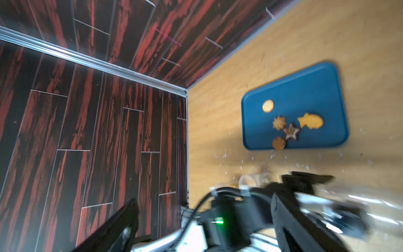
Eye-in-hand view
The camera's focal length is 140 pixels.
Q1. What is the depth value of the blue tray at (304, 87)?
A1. 0.425 metres or so.

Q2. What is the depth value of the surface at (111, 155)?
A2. 0.710 metres or so.

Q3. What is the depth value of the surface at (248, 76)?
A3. 0.600 metres or so.

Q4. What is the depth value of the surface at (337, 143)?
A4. 0.353 metres or so.

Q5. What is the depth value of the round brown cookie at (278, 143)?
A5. 0.456 metres or so.

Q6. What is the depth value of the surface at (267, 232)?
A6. 0.461 metres or so.

